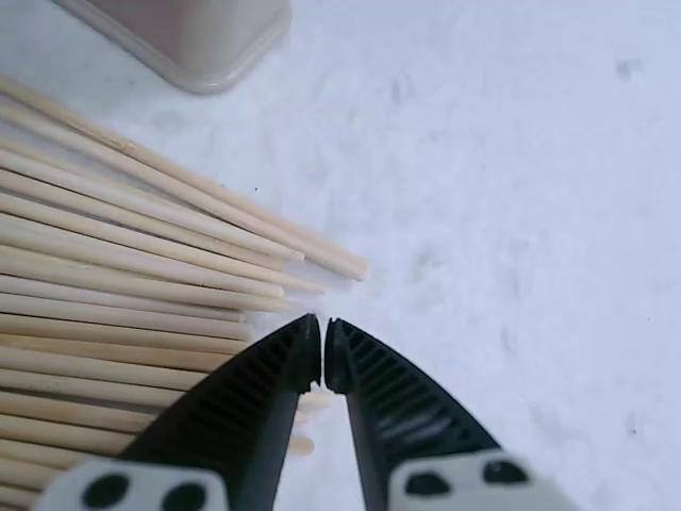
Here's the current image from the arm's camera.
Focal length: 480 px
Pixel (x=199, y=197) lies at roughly 0.182 meters from the camera.
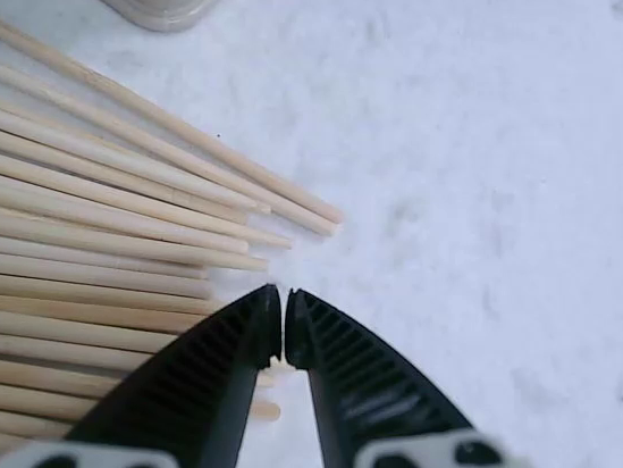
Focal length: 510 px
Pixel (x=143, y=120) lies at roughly 0.182 meters from the camera.
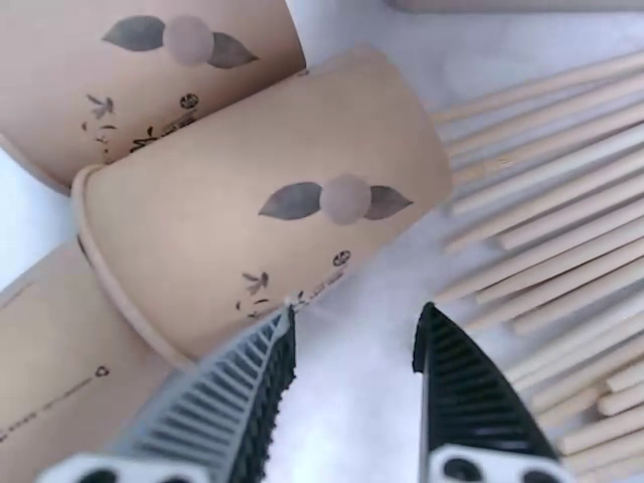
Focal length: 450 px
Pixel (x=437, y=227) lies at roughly 0.165 meters from the camera.
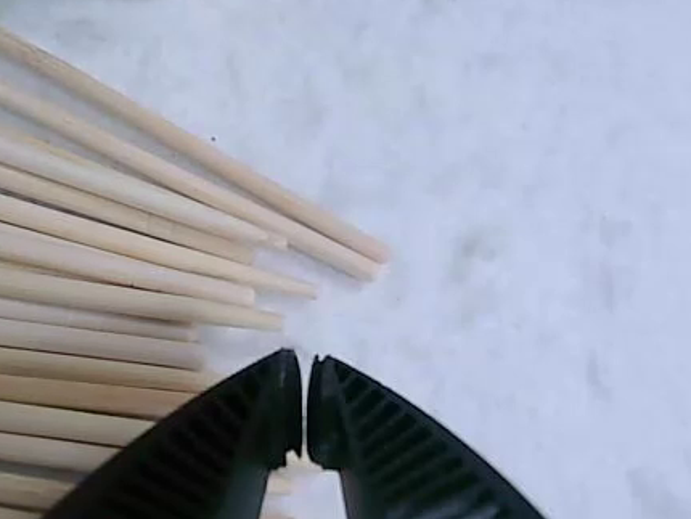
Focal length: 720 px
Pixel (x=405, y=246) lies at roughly 0.196 meters from the camera.
